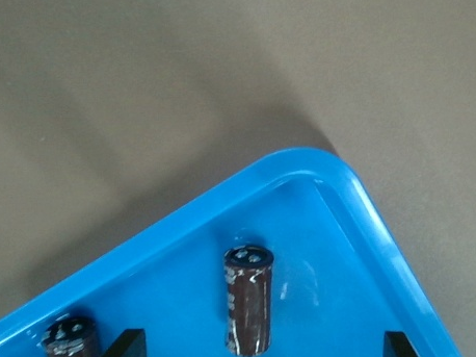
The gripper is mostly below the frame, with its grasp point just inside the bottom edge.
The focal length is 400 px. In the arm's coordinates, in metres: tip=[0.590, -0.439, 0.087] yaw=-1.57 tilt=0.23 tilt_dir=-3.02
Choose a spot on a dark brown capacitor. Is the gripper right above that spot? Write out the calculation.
Dark brown capacitor: pixel (248, 263)
Going straight down, the gripper lands at: (267, 277)
Gap right in the picture: about -0.011 m
Gap up in the picture: about 0.007 m
Picture right, in the arm's axes = (cos(yaw), sin(yaw)) = (cos(-1.57), sin(-1.57)) = (0.001, -1.000)
Picture up, in the arm's axes = (-sin(yaw), cos(yaw)) = (1.000, 0.001)
Move = gap right * picture right + gap up * picture up = -0.011 * (0.001, -1.000) + 0.007 * (1.000, 0.001) = (0.007, 0.011) m
Goal = tip + move = (0.590, -0.439) + (0.007, 0.011) = (0.597, -0.428) m
Length of the move = sqrt(0.007^2 + 0.011^2) = 0.013 m
Lined up (within 0.02 m)? 0.013 < 0.02, so yes
